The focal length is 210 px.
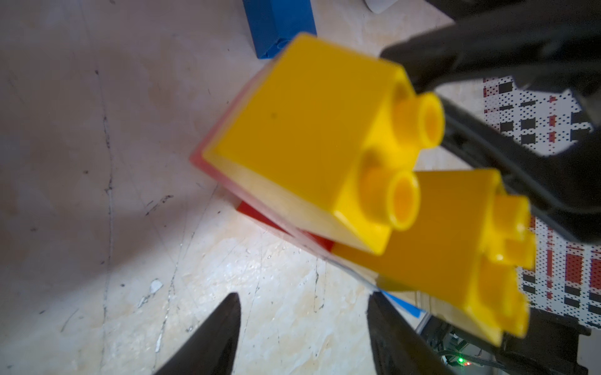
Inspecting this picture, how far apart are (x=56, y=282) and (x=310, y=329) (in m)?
0.174

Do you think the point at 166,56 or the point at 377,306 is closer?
the point at 377,306

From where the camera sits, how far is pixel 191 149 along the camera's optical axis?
0.425 ft

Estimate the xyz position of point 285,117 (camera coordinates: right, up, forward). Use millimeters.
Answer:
(-3, 12, 39)

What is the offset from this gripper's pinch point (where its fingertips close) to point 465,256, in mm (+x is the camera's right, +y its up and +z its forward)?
(35, 36, -50)

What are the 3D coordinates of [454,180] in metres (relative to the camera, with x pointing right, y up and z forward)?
(0.039, 0.001, 0.055)

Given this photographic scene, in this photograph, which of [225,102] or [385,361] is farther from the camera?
[225,102]

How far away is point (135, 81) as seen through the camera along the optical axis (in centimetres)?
11.2

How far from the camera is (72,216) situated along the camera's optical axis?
101mm

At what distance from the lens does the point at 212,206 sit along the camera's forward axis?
13.8 centimetres

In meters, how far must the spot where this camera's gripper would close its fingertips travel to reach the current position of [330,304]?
0.128

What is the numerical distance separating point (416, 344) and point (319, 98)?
74mm

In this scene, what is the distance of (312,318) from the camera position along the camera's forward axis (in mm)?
194

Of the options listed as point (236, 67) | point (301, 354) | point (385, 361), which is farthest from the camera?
point (301, 354)

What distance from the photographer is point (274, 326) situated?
6.73 inches

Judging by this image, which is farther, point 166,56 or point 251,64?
point 251,64

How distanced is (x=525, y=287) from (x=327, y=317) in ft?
2.077

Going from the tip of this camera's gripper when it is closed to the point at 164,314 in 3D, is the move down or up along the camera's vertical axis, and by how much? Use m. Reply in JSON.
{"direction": "down", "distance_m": 0.021}

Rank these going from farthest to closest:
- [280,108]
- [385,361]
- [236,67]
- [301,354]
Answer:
[301,354]
[236,67]
[385,361]
[280,108]

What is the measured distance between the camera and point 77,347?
0.104 metres

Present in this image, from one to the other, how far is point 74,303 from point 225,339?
0.086 m

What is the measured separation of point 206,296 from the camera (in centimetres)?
13.9

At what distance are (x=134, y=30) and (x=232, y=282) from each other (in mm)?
151

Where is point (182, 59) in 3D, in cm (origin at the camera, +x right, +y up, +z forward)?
(-7.2, 7.0, 12.4)

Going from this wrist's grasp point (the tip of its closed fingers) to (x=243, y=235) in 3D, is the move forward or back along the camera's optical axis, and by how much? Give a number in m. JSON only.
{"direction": "forward", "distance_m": 0.056}

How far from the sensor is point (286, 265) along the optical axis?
175mm

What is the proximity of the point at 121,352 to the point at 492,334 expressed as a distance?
16.6cm
